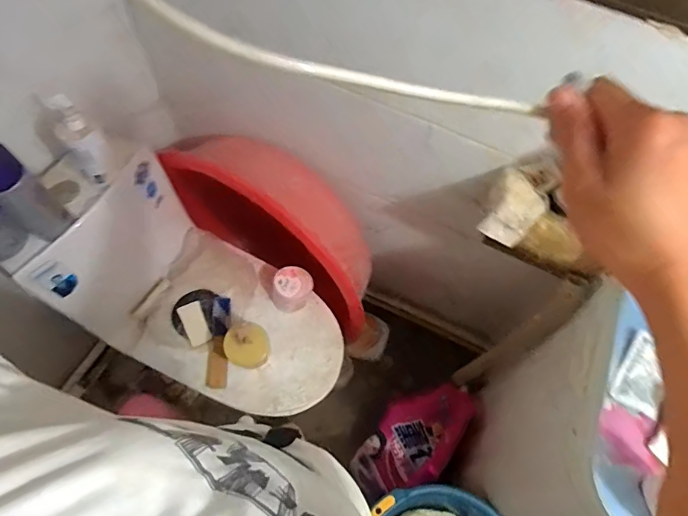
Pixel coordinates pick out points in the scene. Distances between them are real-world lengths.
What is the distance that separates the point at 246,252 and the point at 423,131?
0.576 m

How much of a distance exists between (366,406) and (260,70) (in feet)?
3.581

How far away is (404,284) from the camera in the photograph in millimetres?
1548

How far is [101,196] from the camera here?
35.83 inches

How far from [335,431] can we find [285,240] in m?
0.707

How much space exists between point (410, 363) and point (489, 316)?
1.022ft

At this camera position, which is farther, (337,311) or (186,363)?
(337,311)

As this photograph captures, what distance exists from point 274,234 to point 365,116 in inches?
16.84

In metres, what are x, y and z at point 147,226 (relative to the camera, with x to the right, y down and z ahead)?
(-0.462, -0.075, 1.089)

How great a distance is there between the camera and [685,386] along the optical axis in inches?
8.72

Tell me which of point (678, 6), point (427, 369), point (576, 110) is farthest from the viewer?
point (427, 369)

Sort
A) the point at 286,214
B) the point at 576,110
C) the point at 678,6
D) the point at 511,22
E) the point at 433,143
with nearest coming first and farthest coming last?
1. the point at 576,110
2. the point at 678,6
3. the point at 511,22
4. the point at 433,143
5. the point at 286,214

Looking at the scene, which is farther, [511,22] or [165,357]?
[165,357]

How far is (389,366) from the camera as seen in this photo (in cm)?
158.2

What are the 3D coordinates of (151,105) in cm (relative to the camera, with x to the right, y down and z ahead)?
(-51.0, -40.3, 122.0)

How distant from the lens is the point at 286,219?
1.104m

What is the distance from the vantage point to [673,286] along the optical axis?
217 millimetres

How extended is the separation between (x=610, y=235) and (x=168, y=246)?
1097 millimetres

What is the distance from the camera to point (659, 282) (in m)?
0.221

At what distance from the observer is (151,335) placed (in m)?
1.111

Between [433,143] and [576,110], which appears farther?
[433,143]

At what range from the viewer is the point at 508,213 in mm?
819

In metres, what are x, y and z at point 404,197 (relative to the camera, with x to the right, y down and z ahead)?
(0.149, -0.149, 1.131)
